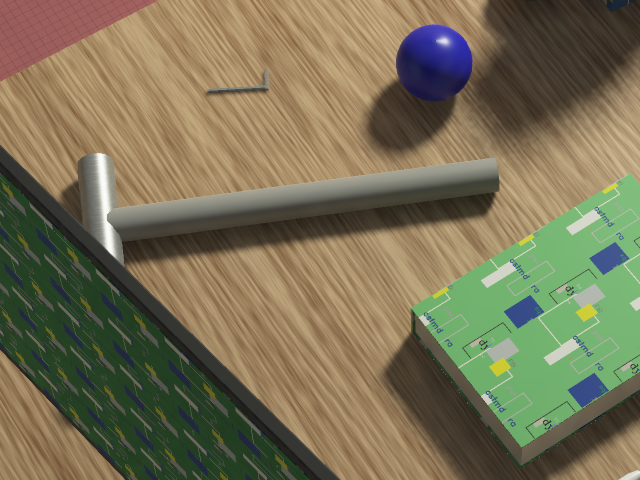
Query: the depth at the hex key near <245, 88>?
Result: Around 1.8 m.
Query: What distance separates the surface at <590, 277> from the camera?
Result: Around 1.7 m.
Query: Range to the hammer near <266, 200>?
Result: Around 1.7 m.
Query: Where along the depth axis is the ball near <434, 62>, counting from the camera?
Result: Around 1.8 m.
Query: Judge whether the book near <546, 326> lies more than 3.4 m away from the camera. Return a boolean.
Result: False
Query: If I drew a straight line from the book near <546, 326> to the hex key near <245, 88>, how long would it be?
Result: Around 0.3 m.
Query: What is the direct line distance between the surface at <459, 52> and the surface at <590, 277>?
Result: Around 0.2 m.
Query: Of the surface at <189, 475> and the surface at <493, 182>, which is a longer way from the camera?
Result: The surface at <493, 182>.
